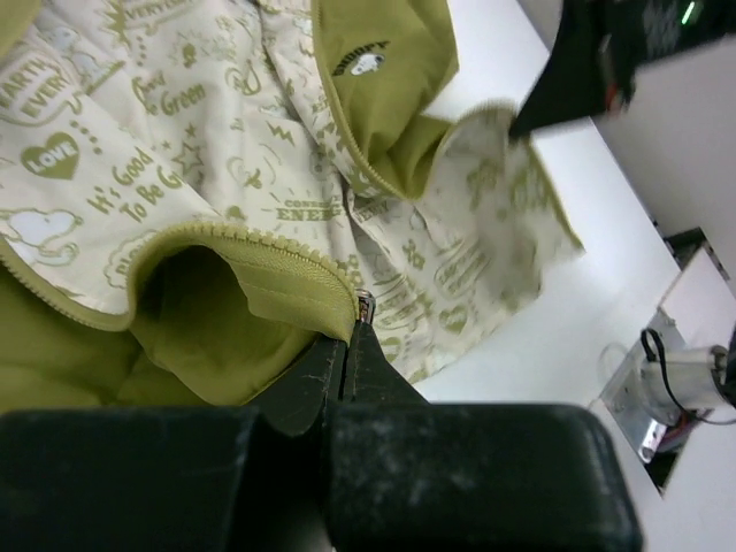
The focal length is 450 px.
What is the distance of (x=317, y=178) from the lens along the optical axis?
38.9 cm

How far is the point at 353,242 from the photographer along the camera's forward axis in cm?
39.1

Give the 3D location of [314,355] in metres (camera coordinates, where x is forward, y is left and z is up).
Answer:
(0.113, 0.014, -0.020)

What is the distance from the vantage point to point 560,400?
0.46 metres

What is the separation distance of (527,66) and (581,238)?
26.1 cm

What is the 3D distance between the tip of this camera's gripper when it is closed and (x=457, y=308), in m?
0.29

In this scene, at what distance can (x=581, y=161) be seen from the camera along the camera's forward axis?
0.62m

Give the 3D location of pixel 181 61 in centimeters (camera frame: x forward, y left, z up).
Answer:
(33.7, 14.4, 16.2)

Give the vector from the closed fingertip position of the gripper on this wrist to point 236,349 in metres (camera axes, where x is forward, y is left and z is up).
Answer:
(0.007, 0.041, -0.007)

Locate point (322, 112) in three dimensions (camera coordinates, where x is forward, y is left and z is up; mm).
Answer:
(398, 44, 146)

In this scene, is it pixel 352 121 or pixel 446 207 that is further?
pixel 446 207

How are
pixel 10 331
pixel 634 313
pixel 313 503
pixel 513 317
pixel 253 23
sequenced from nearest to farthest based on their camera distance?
1. pixel 313 503
2. pixel 10 331
3. pixel 253 23
4. pixel 513 317
5. pixel 634 313

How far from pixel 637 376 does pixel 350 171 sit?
1.367ft

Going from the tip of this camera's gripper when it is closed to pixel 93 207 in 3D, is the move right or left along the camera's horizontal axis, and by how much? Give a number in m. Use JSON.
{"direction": "left", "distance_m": 0.160}

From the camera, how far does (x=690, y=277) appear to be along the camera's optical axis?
0.67 meters

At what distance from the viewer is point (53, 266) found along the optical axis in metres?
0.24

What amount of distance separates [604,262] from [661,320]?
4.60 inches

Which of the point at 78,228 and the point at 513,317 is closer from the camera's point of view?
the point at 78,228

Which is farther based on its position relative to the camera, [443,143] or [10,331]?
[443,143]

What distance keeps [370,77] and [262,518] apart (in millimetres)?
433

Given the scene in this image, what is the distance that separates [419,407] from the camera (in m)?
0.04

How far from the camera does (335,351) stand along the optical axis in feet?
0.38

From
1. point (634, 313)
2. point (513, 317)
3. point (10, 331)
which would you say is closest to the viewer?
point (10, 331)

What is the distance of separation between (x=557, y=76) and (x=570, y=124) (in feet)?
0.13

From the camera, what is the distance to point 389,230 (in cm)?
41.4

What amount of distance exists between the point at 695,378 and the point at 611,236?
0.680ft

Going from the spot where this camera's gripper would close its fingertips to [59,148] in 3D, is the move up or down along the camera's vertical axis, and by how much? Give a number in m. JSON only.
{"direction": "up", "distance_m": 0.094}
